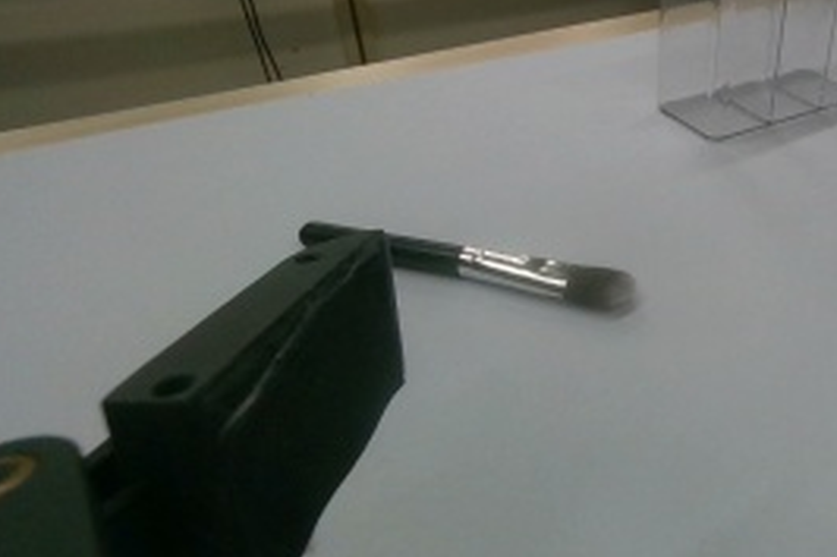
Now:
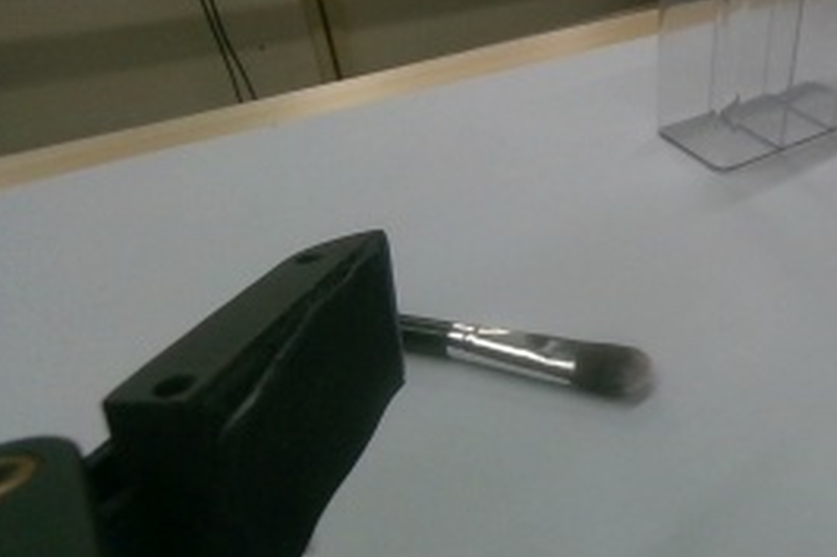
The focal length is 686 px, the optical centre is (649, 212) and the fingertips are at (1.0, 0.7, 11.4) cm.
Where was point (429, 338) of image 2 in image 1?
[442, 258]
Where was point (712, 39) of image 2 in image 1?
[708, 23]
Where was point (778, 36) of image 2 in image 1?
[767, 18]
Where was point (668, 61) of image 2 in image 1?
[667, 41]
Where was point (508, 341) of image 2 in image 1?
[510, 262]
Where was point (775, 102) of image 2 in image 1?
[767, 85]
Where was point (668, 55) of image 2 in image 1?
[667, 35]
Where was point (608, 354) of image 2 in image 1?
[598, 274]
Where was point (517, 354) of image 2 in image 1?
[518, 273]
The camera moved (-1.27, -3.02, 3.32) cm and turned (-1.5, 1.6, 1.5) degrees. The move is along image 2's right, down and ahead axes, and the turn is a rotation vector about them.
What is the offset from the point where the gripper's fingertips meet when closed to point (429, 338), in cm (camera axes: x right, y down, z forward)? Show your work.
In image 1: (442, 258)
Lens distortion: small
With the camera's turn undone = (442, 258) rotated by (1.5, -1.6, -1.5) degrees = (422, 246)
Shift in y = 246 − 338 = -92 px
Pixels from centre = 246 − 212 = 34 px
Depth = (focal length × move down − pixels from centre × move ahead) / shift = (686 × (-3.02) − 34 × 3.32) / (-92) = (-2071.72 − 112.88) / (-92) = -2184.6 / (-92) = 23.7 cm
Right of the camera = (x − centre x) × depth / focal length = (429 − 649) × 23.7 / 686 = -7.6 cm
Down from the camera = (y − centre y) × depth / focal length = (338 − 212) × 23.7 / 686 = 4.4 cm
Offset = (right, down, depth) − fingertips = (-7.6, 4.4, 23.7) − (1.0, 0.7, 11.4) = (-8.6, 3.7, 12.3) cm
Would the fingertips close on that exact spot? no
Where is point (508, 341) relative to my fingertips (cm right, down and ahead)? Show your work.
In image 1: (510, 262)
Lens distortion: small
With the camera's turn undone = (510, 262) rotated by (1.5, -1.6, -1.5) degrees = (491, 248)
Shift in y = 248 − 341 = -93 px
Pixels from centre = 248 − 212 = 36 px
Depth = (focal length × move down − pixels from centre × move ahead) / shift = (686 × (-3.02) − 36 × 3.32) / (-93) = (-2071.72 − 119.52) / (-93) = -2191.24 / (-93) = 23.6 cm
Right of the camera = (x − centre x) × depth / focal length = (508 − 649) × 23.6 / 686 = -4.9 cm
Down from the camera = (y − centre y) × depth / focal length = (341 − 212) × 23.6 / 686 = 4.4 cm
Offset = (right, down, depth) − fingertips = (-4.9, 4.4, 23.6) − (1.0, 0.7, 11.4) = (-5.9, 3.7, 12.2) cm
Would the fingertips close on that exact spot? no
